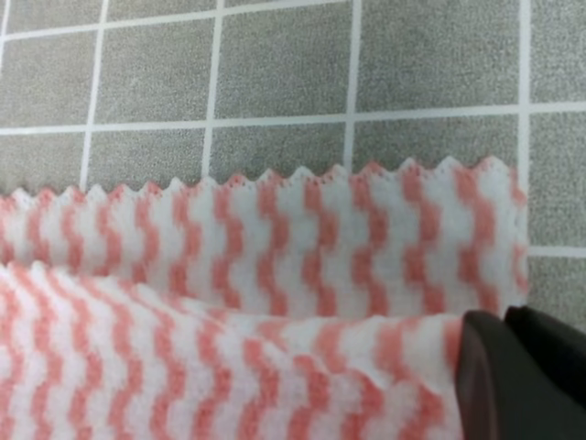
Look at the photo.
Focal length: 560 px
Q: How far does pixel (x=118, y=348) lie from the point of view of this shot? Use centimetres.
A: That's 17.4cm.
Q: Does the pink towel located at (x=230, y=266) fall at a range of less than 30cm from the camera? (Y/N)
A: Y
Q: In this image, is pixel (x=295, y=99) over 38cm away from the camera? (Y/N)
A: N
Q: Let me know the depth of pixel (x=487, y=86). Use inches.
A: 6.1in or so.
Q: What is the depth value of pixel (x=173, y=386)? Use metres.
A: It's about 0.167m away.
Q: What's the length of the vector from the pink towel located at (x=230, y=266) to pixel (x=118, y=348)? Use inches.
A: Roughly 1.7in in a straight line.
